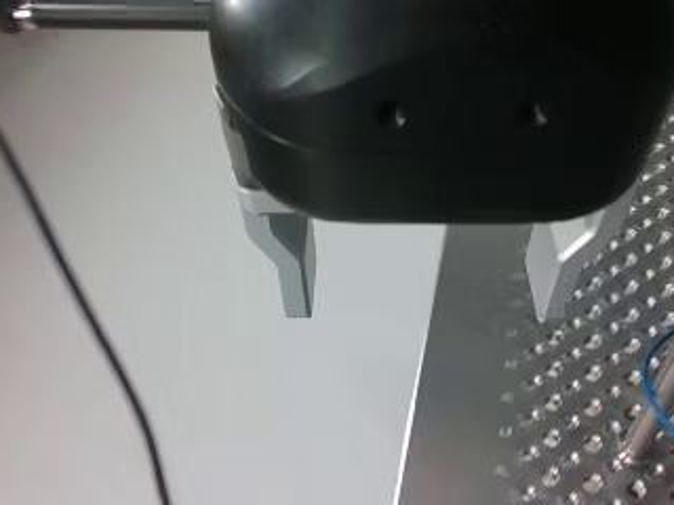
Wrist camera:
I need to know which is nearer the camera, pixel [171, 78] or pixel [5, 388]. pixel [5, 388]
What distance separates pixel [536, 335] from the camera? about 0.357 m
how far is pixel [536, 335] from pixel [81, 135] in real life about 0.398 m
